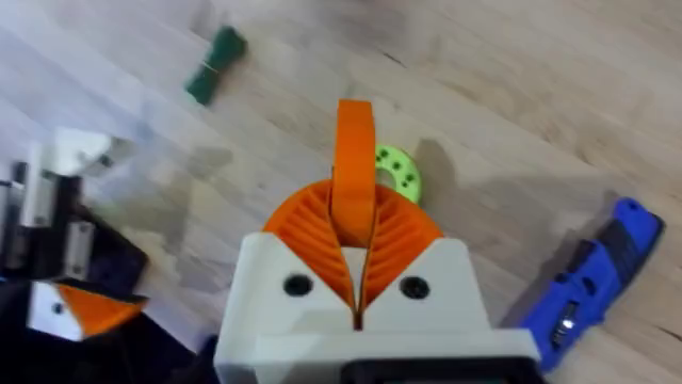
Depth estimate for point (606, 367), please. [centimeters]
about 39.5 centimeters
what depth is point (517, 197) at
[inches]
about 16.7 inches
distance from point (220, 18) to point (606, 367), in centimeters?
about 60.8 centimeters
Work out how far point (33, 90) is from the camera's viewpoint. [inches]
about 23.2 inches
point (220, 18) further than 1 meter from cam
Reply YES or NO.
NO
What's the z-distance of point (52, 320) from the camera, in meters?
about 0.334 meters
